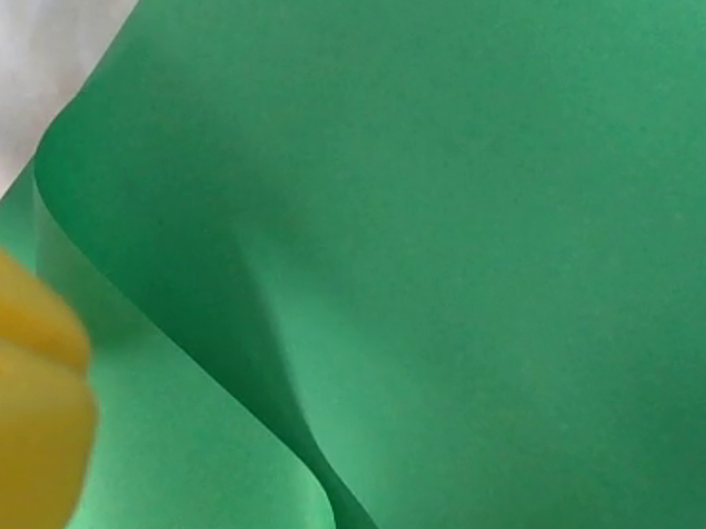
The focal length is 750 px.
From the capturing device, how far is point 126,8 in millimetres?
106

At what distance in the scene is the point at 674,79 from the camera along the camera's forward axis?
0.074 meters

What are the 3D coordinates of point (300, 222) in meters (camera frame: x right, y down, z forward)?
(-0.006, -0.005, 0.090)

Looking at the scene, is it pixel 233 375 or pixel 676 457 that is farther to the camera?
pixel 233 375

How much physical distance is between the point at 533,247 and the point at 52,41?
0.256 feet

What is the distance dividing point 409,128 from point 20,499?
0.054 metres

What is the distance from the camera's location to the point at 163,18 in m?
0.102

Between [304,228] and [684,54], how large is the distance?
4.3 cm

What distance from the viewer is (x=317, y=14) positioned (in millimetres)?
92

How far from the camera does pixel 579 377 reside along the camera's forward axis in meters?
0.077

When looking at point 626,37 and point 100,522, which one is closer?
point 626,37

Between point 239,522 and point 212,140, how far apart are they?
48mm

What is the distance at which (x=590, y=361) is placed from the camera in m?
0.076

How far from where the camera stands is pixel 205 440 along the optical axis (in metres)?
0.092

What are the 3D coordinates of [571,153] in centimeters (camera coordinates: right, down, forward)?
(2.2, -1.1, 7.8)

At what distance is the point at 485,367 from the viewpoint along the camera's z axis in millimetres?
80

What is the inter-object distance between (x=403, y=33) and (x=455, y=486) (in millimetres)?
50

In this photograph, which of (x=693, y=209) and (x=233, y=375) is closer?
(x=693, y=209)

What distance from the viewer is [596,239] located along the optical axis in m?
0.077

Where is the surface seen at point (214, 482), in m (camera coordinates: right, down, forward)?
(-0.017, 0.027, 0.092)

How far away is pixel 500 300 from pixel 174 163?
0.047 metres
